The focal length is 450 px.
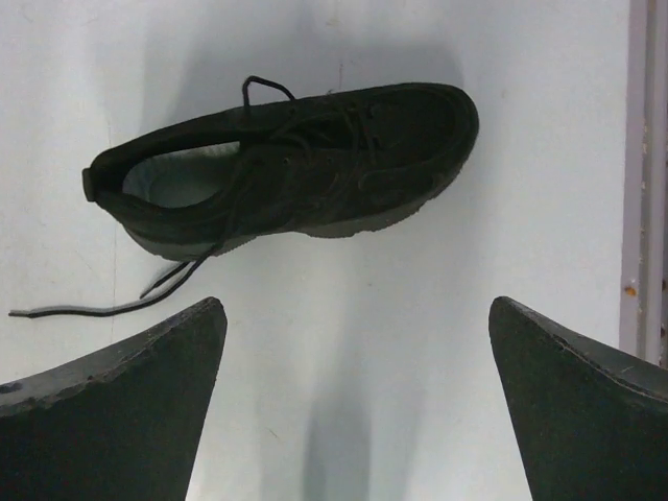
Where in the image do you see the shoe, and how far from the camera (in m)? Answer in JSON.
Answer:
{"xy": [328, 168], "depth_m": 0.308}

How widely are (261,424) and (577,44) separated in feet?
1.378

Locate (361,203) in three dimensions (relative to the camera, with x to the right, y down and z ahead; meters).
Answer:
(0.020, -0.034, 0.319)

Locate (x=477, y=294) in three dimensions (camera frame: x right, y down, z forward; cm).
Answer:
(12.0, 3.7, 37.0)

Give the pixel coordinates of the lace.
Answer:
(106, 312)

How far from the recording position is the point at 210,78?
1.292 ft

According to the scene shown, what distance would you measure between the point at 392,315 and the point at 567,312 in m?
0.145

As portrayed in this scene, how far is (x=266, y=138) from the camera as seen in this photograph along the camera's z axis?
1.018 ft

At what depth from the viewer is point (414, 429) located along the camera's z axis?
36.9 centimetres

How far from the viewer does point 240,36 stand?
0.394 m

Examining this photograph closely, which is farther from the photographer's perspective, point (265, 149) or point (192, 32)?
point (192, 32)

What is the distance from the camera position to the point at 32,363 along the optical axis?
393 millimetres

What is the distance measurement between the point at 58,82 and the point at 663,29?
1.737ft

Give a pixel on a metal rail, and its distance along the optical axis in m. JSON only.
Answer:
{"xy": [657, 177], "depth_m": 0.364}

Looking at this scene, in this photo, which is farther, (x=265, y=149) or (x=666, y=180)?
(x=666, y=180)

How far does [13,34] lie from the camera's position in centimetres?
40.8

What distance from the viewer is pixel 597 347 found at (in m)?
0.093

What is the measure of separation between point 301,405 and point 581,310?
0.247 m

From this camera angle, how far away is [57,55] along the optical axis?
0.404 meters
